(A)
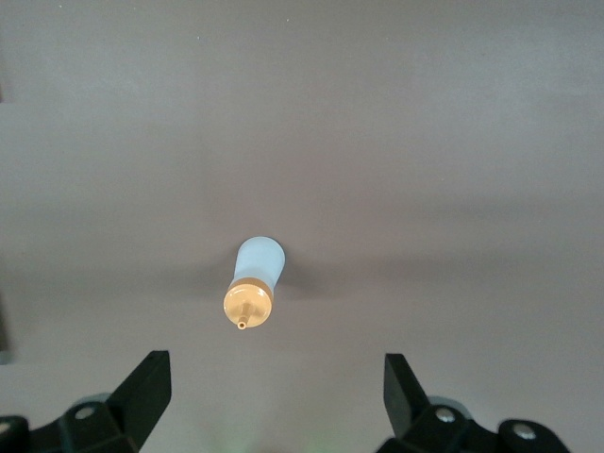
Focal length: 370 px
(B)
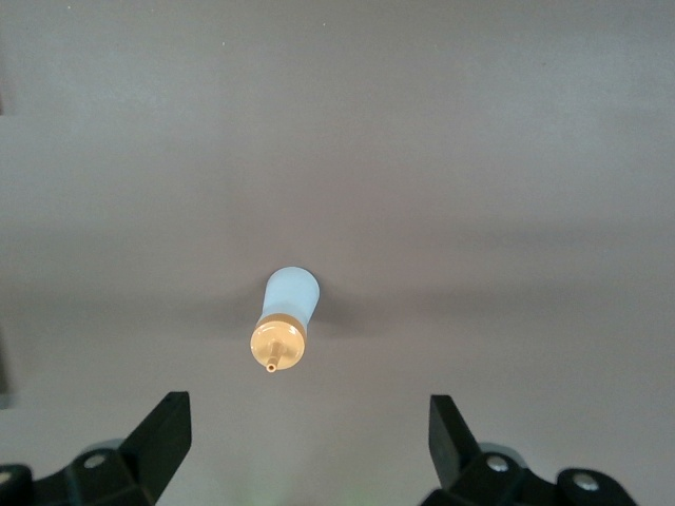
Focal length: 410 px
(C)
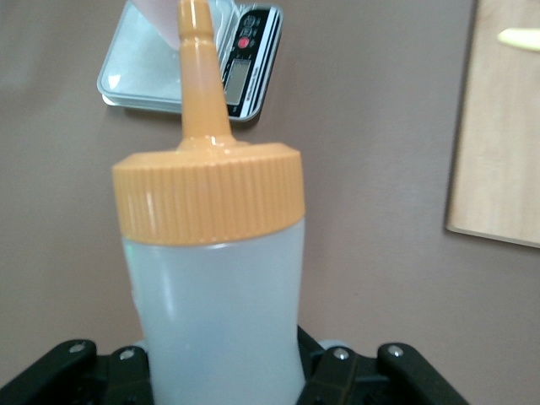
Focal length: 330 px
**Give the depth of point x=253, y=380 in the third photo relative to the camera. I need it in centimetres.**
Approximately 8.8 centimeters.

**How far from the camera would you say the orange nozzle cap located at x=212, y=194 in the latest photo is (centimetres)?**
Approximately 7.2 centimeters.

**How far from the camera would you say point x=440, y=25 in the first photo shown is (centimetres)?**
Approximately 47.1 centimeters.

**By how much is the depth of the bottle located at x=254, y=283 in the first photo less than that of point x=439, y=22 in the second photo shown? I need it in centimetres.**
6.4 centimeters.

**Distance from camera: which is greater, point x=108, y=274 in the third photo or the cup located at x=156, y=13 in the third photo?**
Point x=108, y=274 in the third photo.

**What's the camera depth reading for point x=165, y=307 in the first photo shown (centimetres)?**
Approximately 57.2 centimeters.

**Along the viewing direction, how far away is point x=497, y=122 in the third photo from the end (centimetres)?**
Approximately 50.3 centimeters.

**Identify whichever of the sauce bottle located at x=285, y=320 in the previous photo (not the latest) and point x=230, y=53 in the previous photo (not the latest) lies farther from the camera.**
Point x=230, y=53 in the previous photo (not the latest).

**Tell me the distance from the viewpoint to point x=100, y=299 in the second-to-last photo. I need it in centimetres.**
Approximately 55.1 centimeters.

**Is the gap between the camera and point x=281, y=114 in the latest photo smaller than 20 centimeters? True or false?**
False.

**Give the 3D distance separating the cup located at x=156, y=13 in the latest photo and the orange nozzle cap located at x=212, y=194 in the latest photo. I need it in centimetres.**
Approximately 30.7 centimeters.

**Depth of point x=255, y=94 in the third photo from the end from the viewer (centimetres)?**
Approximately 49.1 centimeters.

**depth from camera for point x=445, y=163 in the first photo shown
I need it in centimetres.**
Approximately 51.8 centimeters.

